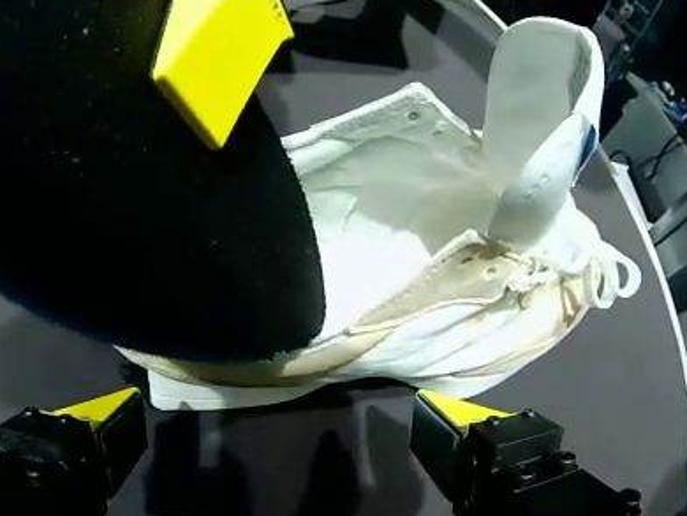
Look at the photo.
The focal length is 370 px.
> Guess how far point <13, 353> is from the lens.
Approx. 14.4 centimetres
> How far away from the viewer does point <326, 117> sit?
Approx. 27.6 centimetres
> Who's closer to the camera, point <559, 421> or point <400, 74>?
Point <559, 421>
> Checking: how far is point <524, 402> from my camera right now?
Approx. 20.2 centimetres
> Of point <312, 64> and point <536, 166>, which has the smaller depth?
Point <536, 166>
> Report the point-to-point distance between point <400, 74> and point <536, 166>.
Approx. 30.1 centimetres
